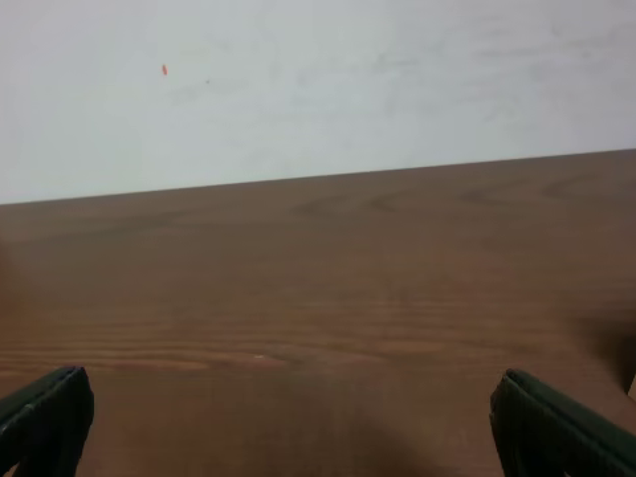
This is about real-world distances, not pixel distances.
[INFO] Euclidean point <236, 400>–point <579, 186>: 46.7 cm
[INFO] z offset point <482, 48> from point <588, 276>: 12.9 cm
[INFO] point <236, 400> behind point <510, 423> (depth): 20.5 cm
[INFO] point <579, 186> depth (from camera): 52.8 cm
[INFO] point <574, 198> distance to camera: 50.4 cm
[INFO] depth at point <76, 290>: 42.4 cm
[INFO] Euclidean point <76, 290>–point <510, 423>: 44.0 cm
